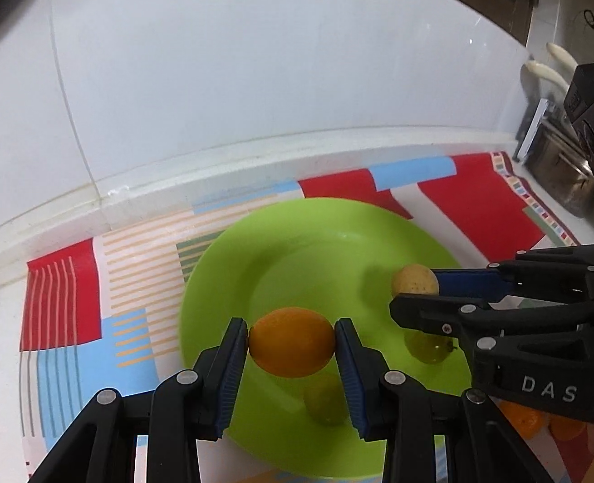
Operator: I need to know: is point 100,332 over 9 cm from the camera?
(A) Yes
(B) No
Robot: A
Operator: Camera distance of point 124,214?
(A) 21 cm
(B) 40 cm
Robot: A
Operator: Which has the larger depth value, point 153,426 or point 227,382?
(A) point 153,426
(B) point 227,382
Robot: B
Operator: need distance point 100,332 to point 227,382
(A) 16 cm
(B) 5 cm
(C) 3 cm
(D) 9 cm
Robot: A
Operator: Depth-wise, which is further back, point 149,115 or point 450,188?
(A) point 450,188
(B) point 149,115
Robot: A
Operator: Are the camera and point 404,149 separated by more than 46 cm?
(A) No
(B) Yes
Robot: A
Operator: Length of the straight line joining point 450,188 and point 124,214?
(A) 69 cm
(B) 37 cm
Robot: B
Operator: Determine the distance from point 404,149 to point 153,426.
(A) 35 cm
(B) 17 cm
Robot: A
